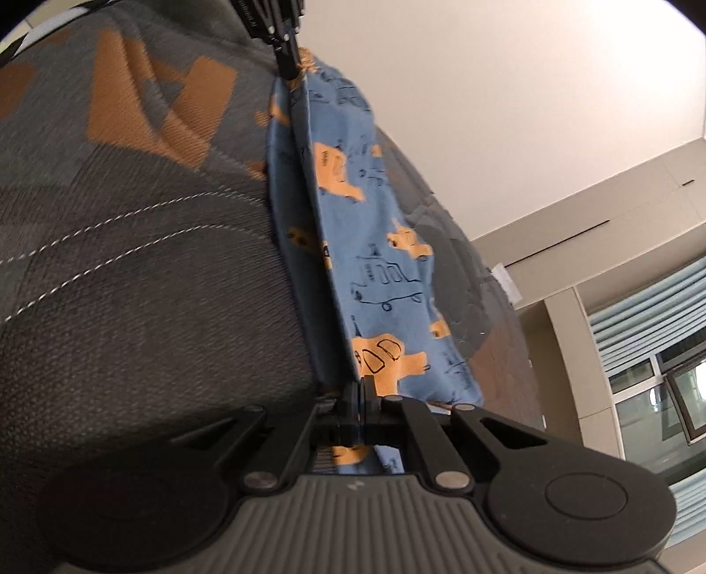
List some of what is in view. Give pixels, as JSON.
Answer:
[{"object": "pants", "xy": [366, 247]}]

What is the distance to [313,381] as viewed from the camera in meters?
0.147

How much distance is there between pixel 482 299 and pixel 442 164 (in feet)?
3.830

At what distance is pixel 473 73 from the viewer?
107.0 cm

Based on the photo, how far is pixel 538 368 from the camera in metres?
1.857

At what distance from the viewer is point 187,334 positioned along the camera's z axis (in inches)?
3.90

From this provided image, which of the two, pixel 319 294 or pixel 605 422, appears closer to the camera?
pixel 319 294

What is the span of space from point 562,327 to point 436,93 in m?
1.314

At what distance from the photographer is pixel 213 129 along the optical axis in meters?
0.145

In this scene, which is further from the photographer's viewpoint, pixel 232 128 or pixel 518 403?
pixel 518 403

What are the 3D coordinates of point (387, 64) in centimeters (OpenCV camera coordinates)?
(11.5, -95.6, 104.8)

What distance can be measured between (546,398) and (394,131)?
1761 millimetres

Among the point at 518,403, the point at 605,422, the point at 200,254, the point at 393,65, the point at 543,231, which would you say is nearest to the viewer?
the point at 200,254

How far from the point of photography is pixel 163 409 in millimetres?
82

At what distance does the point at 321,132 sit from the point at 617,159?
2114 millimetres

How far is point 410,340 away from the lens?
0.684 ft

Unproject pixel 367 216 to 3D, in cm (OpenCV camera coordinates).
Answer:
(0.6, -6.2, 22.6)

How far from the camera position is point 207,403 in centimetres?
9.6
